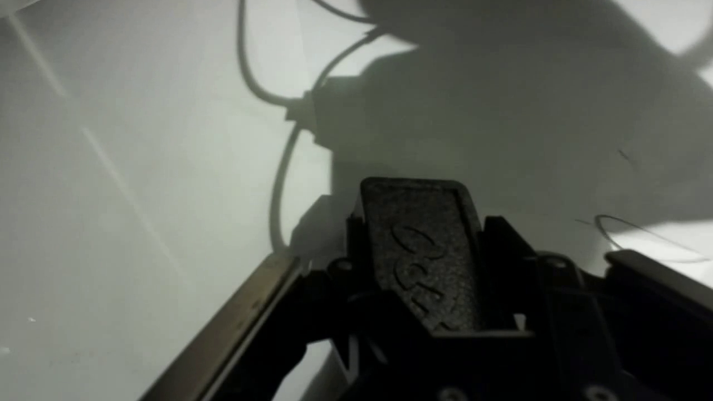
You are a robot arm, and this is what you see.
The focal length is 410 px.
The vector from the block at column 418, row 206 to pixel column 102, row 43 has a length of 0.232 metres.
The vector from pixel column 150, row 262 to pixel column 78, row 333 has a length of 0.039 metres.
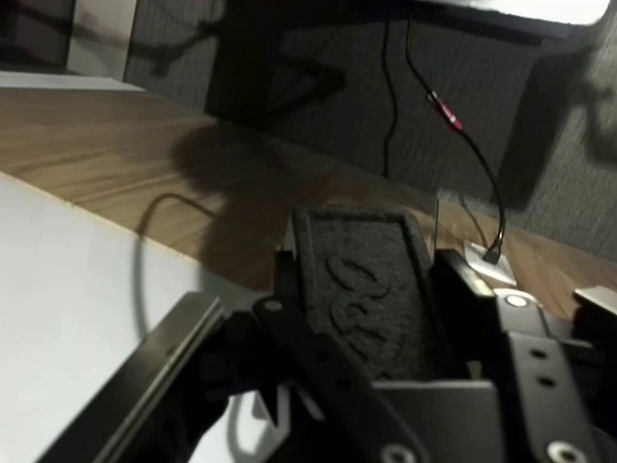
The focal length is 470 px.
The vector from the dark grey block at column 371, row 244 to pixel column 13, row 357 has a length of 0.270 metres.
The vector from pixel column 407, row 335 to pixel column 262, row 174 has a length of 0.791 metres.
